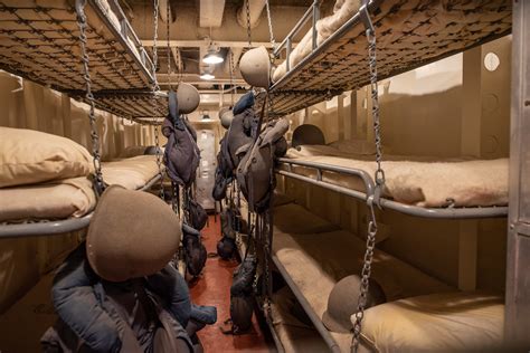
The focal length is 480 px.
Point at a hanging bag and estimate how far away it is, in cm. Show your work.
Pixel: (262, 163)
Edge pixels: (251, 210), (266, 101)
Size in pixels = sqrt((266 - 251)^2 + (210 - 101)^2) = 110 px
Real size: about 59.7 cm
Depth = focal length * real size / size in pixels = 480 * 59.7 / 110 = 260.5 cm
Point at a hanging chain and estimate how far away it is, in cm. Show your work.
Pixel: (376, 107)
Edge pixels: (371, 29), (378, 201)
Size in pixels = sqrt((378 - 371)^2 + (201 - 29)^2) = 172 px
Real size: about 47.7 cm
Depth = focal length * real size / size in pixels = 480 * 47.7 / 172 = 133.1 cm
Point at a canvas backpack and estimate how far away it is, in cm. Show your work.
Pixel: (179, 146)
Edge pixels: (171, 92), (186, 185)
Size in pixels = sqrt((186 - 171)^2 + (185 - 92)^2) = 94 px
Real size: about 67.8 cm
Depth = focal length * real size / size in pixels = 480 * 67.8 / 94 = 346.2 cm
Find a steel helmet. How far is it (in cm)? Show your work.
Pixel: (131, 235)
Edge pixels: (93, 268), (166, 203)
Size in pixels = sqrt((166 - 93)^2 + (268 - 203)^2) = 98 px
Real size: about 26.4 cm
Depth = focal length * real size / size in pixels = 480 * 26.4 / 98 = 129.3 cm
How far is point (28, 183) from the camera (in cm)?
128.0
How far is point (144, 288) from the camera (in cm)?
159.4
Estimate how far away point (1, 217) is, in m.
1.23
